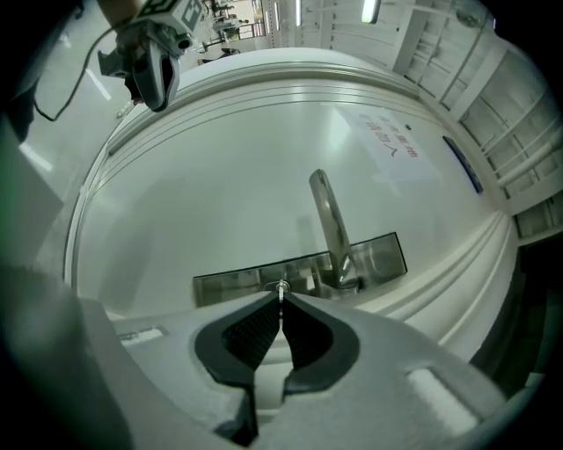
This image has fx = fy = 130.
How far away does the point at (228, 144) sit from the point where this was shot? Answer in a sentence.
The estimated depth of the point at (228, 144) from the camera is 26 cm.
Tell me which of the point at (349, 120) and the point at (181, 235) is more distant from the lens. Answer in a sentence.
Between the point at (349, 120) and the point at (181, 235), the greater distance from the camera belongs to the point at (349, 120).
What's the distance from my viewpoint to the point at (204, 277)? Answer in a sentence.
The depth of the point at (204, 277) is 17 cm.
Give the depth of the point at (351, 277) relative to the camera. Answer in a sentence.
The estimated depth of the point at (351, 277) from the camera is 11 cm.
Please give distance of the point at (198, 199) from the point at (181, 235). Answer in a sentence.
distance from the point at (198, 199) to the point at (181, 235) is roughly 7 cm
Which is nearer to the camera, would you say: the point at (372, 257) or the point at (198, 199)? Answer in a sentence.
Between the point at (372, 257) and the point at (198, 199), the one closer to the camera is the point at (372, 257).
